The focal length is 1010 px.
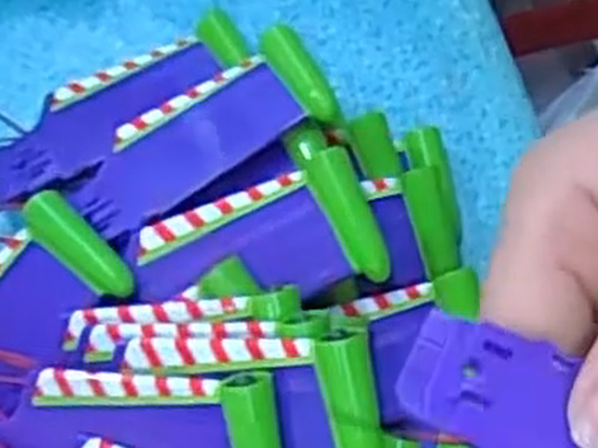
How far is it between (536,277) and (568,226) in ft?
0.04

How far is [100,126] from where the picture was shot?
12.66 inches

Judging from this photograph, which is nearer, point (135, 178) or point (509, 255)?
point (509, 255)

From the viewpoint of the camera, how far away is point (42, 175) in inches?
12.57

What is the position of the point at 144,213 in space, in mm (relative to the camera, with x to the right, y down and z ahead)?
(-43, -3, 296)

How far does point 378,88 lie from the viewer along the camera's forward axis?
34.0 centimetres

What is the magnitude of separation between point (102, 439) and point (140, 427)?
0.01m

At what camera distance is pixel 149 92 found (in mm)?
321

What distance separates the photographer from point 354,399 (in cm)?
23.9

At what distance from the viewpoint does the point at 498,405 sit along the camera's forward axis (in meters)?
0.17

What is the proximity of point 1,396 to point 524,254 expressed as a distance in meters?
0.15

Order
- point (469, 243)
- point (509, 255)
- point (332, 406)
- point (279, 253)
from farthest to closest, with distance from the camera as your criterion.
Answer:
point (469, 243) → point (279, 253) → point (332, 406) → point (509, 255)

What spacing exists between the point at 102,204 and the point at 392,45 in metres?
0.11

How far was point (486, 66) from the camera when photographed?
1.115ft

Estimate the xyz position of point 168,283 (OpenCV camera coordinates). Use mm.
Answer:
(-35, 17, 284)

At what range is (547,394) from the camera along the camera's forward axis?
6.82 inches

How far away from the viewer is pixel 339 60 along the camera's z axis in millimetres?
346

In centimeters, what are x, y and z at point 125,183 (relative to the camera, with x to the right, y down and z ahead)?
(-5.0, -1.1, 30.3)

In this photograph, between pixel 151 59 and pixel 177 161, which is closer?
pixel 177 161

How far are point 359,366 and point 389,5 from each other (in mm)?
158

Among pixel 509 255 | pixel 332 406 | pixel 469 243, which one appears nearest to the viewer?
pixel 509 255

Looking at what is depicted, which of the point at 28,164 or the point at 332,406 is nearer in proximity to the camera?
the point at 332,406

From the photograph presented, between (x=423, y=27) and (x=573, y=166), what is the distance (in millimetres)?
171
